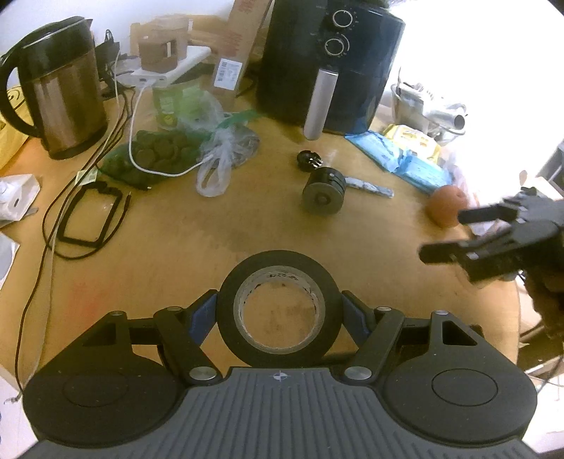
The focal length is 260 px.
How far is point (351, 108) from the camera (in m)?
0.456
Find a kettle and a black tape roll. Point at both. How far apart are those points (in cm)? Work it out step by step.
Kettle: at (77, 107), depth ≈ 33.2 cm
Black tape roll: at (275, 265), depth ≈ 13.9 cm
Difference in the image plane ≈ 44.8 cm
Depth difference = 33.2 - 13.9 = 19.3 cm
Straight-line distance = √(difference in the image plane² + depth difference²) = √(44.8² + 19.3²) = 48.8 cm
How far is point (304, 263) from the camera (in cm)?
14.0
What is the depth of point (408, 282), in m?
0.340
